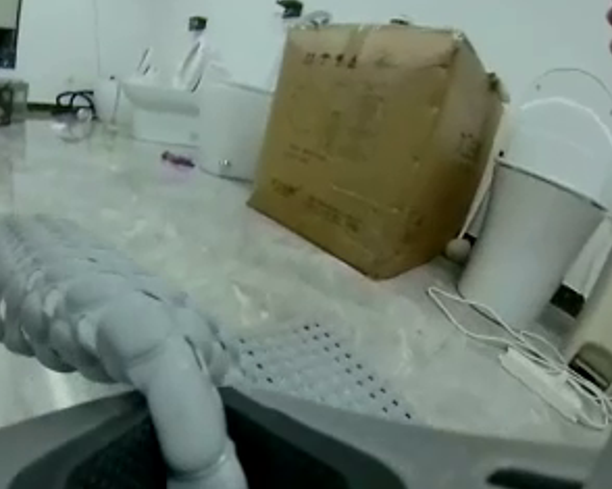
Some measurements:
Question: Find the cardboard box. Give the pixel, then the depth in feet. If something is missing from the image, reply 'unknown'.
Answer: x=377, y=148, 2.7 ft

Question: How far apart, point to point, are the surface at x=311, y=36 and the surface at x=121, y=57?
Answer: 9.9 ft.

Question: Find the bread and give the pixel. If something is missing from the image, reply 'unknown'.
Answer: unknown

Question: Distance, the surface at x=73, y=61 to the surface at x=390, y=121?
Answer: 10.9 ft.

